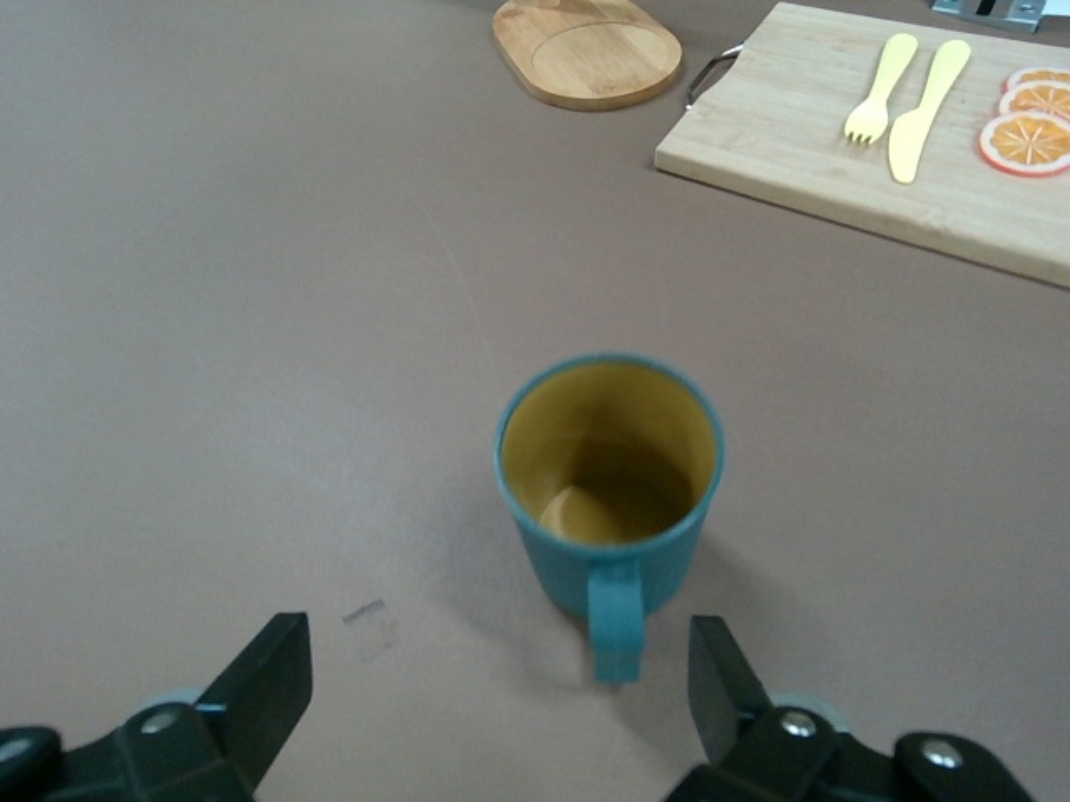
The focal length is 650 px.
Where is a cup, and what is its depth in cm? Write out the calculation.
Location: (611, 441)
Edge pixels: (556, 602), (642, 356)
Apparent size = √((642 - 556)² + (602 - 356)²) = 261 px
Physical size ≈ 11.2 cm
Depth = focal length · physical size / apparent size = 650 · 11.2 / 261 = 27.9 cm
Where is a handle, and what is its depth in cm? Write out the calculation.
Location: (614, 617)
Edge pixels: (589, 621), (642, 621)
Apparent size = 642 - 589 = 53 px
Physical size ≈ 1.7 cm
Depth = focal length · physical size / apparent size = 650 · 1.7 / 53 = 20.8 cm
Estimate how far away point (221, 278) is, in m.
0.454
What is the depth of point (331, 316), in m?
0.422
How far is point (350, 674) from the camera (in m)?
0.291
